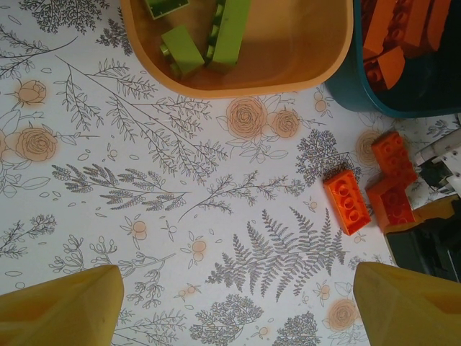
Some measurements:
Operator: The green brick at 178,47 sideways from the fingers: how far? No need to be exact. Write numbers in words.
Robot: left by forty-three millimetres
Operator: In the gripper's frame, what is the left/right and up/down move toward the dark teal bowl at 428,89? No need to be exact. Write numbers in words.
Robot: right by two hundred thirteen millimetres, up by twenty-one millimetres
Operator: Verify: TCP axis passes within 38 millimetres of the orange bowl at 297,40.
Robot: no
Operator: Give me the range from the camera to the green brick at 178,47. No need to be exact. Write numbers in words.
Robot: two hundred seven millimetres
